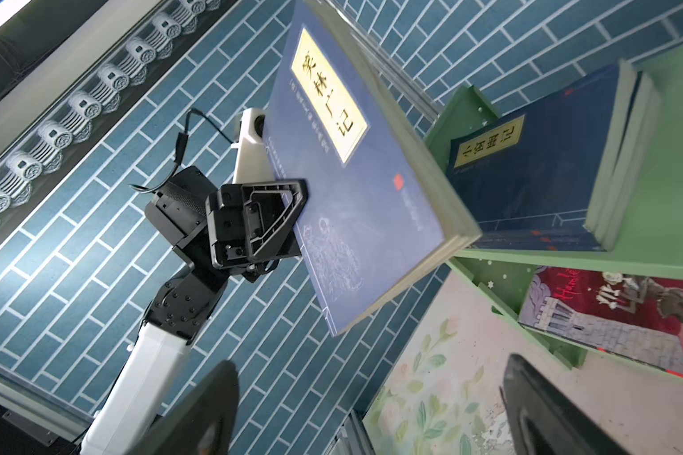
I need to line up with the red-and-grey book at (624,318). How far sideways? For the red-and-grey book at (624,318): 25.2 centimetres to the right.
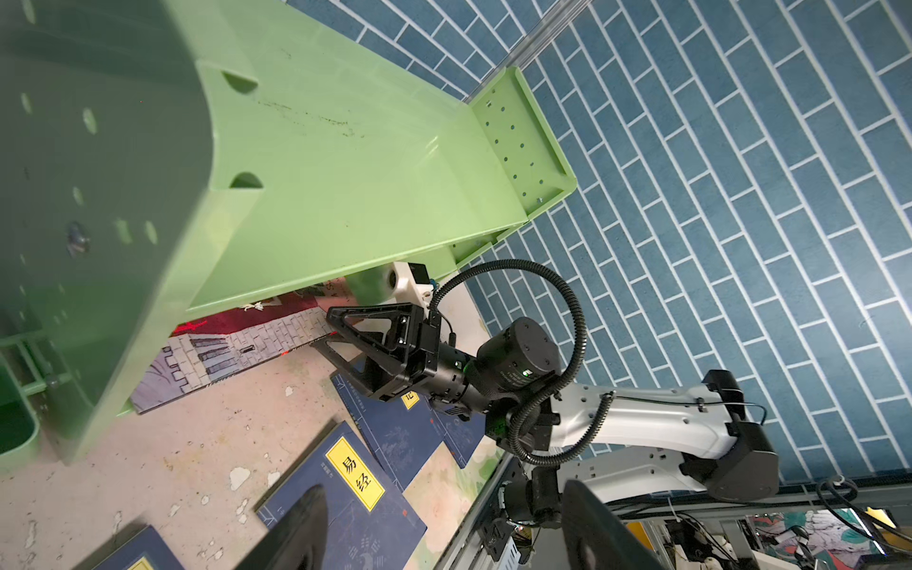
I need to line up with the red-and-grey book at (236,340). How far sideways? For the red-and-grey book at (236,340): 17.0 centimetres to the left.
